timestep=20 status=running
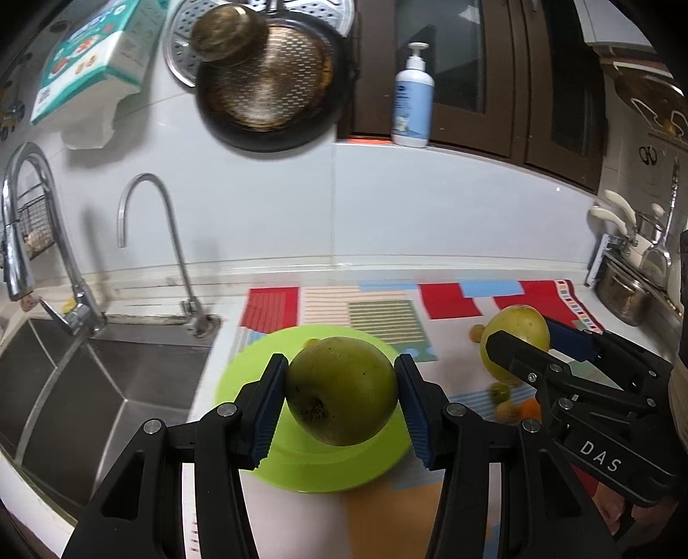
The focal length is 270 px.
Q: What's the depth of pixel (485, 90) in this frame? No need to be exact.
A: 35 cm
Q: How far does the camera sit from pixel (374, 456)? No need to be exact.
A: 21 cm
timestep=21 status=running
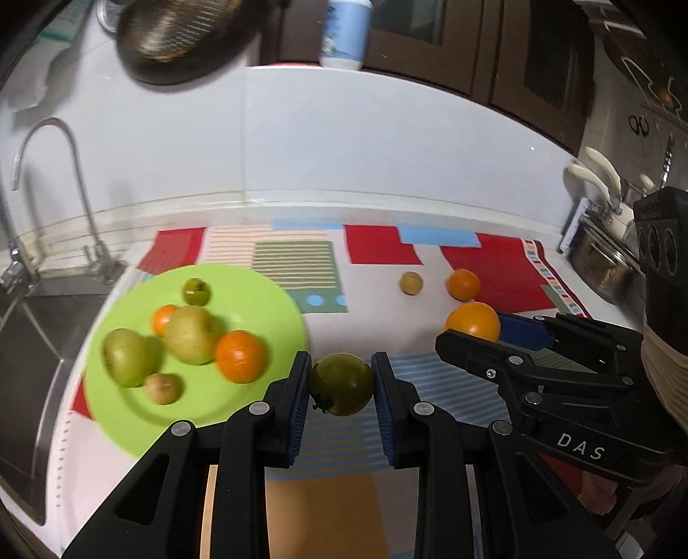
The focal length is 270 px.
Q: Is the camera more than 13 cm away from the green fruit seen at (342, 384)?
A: no
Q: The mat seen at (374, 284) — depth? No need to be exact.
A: 32 cm
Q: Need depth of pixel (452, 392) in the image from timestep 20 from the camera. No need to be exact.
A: 28 cm
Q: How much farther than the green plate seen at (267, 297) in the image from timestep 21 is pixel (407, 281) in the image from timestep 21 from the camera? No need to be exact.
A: 4 cm
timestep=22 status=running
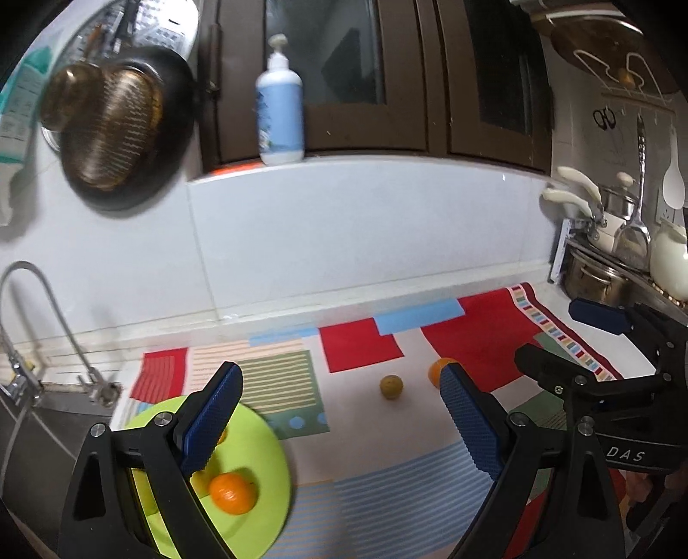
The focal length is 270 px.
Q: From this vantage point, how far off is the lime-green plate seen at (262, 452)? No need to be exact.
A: 22 cm
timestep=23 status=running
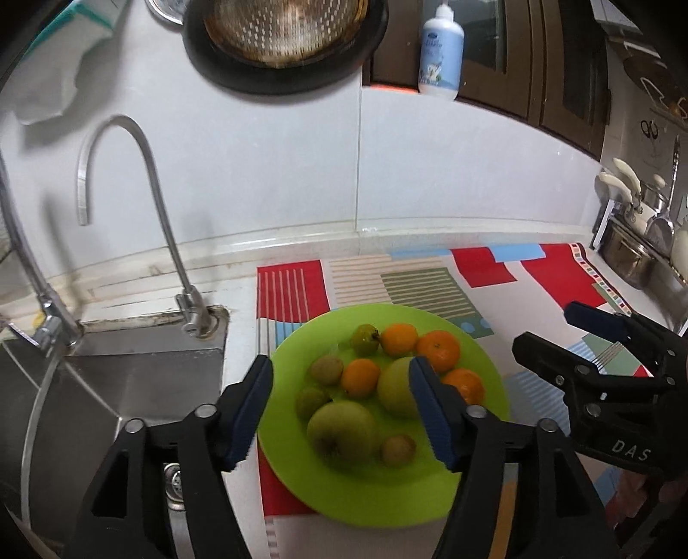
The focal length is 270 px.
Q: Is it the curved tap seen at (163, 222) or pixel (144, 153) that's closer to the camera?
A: pixel (144, 153)
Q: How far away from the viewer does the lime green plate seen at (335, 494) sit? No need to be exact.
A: 14 cm
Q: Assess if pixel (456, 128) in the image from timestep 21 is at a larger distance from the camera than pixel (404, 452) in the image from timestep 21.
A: yes
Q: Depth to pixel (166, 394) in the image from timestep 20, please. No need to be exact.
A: 29 cm
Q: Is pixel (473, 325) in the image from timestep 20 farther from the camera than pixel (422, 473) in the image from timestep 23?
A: yes
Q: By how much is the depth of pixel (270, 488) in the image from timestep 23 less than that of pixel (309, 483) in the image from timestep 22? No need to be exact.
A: 5 cm
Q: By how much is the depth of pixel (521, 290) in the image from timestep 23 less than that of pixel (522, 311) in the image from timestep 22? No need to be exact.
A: 7 cm
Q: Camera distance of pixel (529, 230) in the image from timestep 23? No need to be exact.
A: 42 cm
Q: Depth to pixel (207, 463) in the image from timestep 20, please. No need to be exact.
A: 5 cm
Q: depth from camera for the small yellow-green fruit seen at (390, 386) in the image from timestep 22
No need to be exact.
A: 28 cm
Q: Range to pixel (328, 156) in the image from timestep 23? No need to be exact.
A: 30 cm
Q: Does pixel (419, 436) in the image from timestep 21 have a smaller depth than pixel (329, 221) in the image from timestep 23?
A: yes
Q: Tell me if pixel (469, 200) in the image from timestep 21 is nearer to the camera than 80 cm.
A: yes
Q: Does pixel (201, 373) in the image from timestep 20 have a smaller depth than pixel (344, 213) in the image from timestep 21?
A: yes
